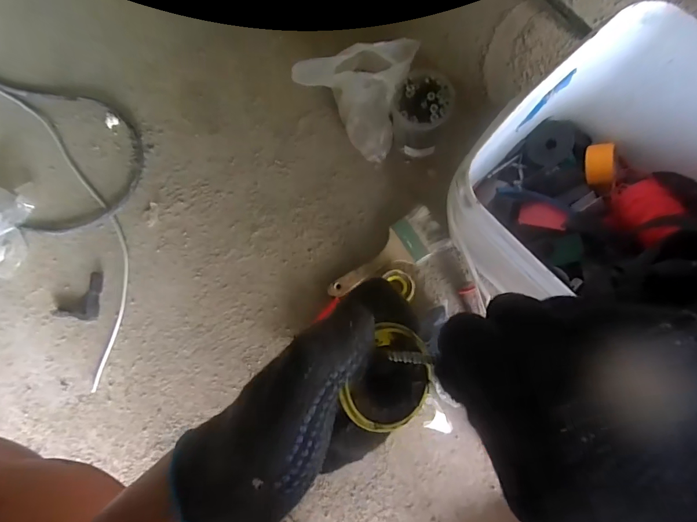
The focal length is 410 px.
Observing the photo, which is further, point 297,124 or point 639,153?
point 297,124

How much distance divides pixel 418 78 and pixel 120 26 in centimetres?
57.0

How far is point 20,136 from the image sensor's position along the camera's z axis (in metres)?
0.695

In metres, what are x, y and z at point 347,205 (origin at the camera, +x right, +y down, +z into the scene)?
(-0.001, -0.090, 0.652)

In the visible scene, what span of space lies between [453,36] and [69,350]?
82.0 centimetres

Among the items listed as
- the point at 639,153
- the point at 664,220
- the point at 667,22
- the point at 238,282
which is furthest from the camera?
the point at 238,282

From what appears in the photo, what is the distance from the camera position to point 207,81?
686 mm

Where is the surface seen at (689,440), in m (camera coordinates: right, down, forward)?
(0.113, 0.060, 0.136)

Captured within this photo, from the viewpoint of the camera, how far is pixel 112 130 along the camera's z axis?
26.97 inches

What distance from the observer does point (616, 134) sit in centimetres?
53.1

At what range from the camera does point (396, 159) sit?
646 mm

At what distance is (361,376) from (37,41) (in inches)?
34.78

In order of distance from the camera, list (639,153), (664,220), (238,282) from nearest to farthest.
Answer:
1. (664,220)
2. (639,153)
3. (238,282)

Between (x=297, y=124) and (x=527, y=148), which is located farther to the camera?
(x=297, y=124)

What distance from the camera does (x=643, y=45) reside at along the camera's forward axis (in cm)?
40.9

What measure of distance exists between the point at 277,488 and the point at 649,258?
0.449 m

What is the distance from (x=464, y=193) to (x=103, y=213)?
0.604 meters

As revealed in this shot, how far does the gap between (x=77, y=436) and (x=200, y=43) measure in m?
0.693

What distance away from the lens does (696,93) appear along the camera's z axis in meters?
0.418

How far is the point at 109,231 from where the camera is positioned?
67.7 centimetres

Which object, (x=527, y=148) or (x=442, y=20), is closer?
(x=527, y=148)

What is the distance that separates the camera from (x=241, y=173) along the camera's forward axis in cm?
66.4

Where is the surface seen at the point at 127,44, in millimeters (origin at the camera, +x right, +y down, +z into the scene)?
(-396, -390, 721)
